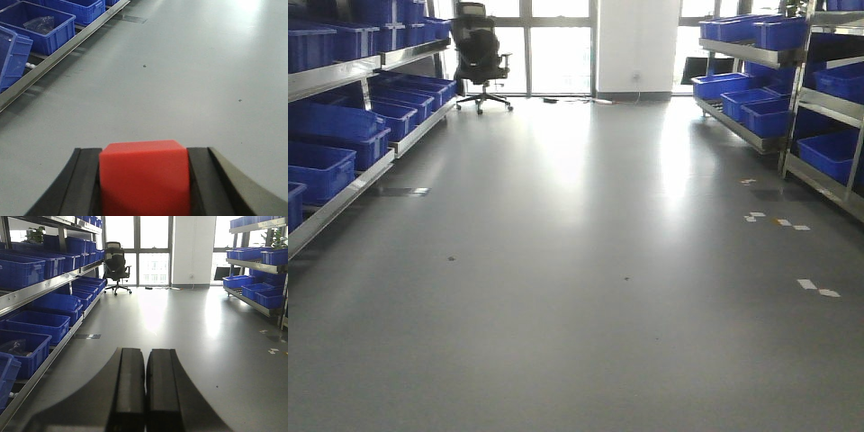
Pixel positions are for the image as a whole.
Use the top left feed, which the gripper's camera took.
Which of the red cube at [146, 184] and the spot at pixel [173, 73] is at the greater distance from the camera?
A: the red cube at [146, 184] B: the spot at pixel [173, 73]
B: the spot at pixel [173, 73]
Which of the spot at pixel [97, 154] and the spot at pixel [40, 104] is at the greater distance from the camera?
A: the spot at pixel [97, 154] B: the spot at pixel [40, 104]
B: the spot at pixel [40, 104]
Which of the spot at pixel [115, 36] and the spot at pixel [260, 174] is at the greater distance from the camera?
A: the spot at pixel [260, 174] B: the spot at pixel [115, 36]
B: the spot at pixel [115, 36]
